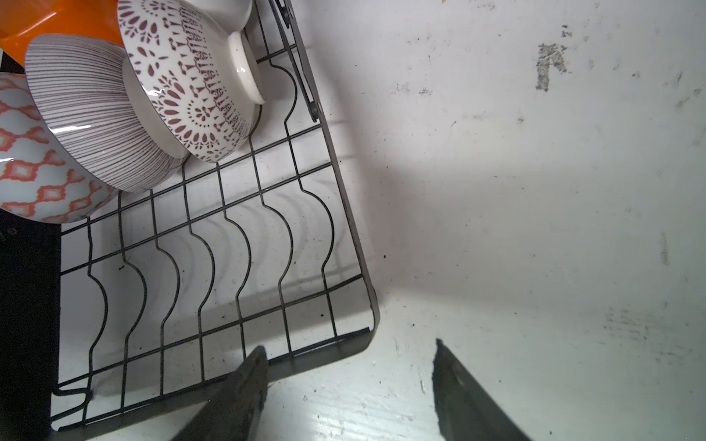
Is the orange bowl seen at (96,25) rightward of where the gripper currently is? no
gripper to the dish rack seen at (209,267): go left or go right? left
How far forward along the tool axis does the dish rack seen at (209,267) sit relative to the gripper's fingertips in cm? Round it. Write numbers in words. twelve centimetres
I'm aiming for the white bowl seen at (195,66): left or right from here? left
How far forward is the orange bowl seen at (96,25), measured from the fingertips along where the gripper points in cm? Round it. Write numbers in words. twenty centimetres
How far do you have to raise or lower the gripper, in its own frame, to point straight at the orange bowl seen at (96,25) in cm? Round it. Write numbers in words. thirteen centimetres up
